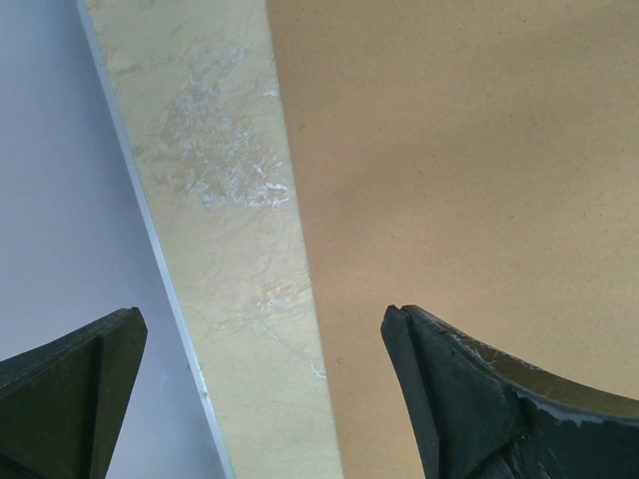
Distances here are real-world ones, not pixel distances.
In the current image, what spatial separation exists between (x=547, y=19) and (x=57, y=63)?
13.82 inches

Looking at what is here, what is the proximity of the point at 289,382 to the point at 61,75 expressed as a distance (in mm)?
311

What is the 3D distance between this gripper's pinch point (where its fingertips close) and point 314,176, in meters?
0.175

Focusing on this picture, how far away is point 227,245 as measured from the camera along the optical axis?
1.099 feet

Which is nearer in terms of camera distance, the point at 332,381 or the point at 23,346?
the point at 23,346

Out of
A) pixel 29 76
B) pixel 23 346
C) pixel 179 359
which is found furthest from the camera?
pixel 179 359

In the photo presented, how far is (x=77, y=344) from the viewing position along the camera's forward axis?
10.0cm

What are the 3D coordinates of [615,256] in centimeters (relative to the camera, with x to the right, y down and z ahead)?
(17.7, 1.1, 26.8)

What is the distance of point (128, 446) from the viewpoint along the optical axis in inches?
13.21

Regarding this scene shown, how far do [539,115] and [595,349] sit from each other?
15.1 cm

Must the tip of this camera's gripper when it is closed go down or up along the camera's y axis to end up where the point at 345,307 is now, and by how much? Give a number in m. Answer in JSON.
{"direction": "down", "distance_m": 0.024}

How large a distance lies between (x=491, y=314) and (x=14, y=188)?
1.121 ft

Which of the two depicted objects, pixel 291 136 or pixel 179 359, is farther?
pixel 179 359

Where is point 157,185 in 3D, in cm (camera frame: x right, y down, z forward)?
(-13.2, -4.4, 34.1)

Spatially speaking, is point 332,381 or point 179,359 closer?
point 332,381

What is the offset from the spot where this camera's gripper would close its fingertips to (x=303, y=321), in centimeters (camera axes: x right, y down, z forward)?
(0.5, 3.7, 18.3)

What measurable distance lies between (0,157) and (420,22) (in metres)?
0.295

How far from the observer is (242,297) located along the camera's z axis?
0.340 meters

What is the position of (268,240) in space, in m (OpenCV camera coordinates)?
(-0.040, 0.001, 0.325)

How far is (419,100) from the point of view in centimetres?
27.9

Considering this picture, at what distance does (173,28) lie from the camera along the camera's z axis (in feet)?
1.027

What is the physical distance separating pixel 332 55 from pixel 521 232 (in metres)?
0.168

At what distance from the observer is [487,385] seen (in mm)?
87

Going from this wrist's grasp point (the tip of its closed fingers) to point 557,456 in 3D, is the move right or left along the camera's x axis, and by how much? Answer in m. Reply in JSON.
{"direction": "right", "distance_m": 0.053}

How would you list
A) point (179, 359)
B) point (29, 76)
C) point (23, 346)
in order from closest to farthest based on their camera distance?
1. point (23, 346)
2. point (29, 76)
3. point (179, 359)

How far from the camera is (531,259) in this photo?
0.919 ft

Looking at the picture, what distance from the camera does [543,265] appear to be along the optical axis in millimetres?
279
